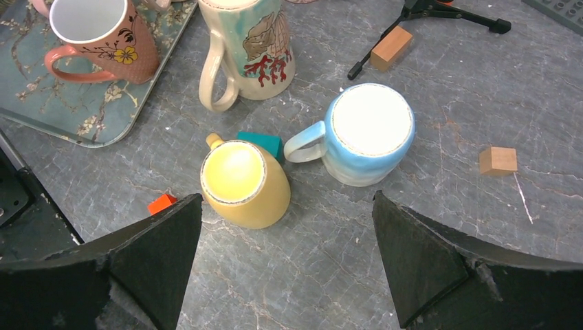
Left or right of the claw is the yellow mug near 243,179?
left
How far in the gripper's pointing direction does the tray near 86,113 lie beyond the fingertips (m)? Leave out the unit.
0.218
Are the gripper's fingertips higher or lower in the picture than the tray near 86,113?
lower
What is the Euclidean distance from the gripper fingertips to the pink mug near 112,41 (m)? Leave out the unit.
0.276
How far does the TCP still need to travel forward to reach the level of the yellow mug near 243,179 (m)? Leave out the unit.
0.065
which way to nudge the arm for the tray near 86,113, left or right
left
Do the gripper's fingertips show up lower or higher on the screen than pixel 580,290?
higher
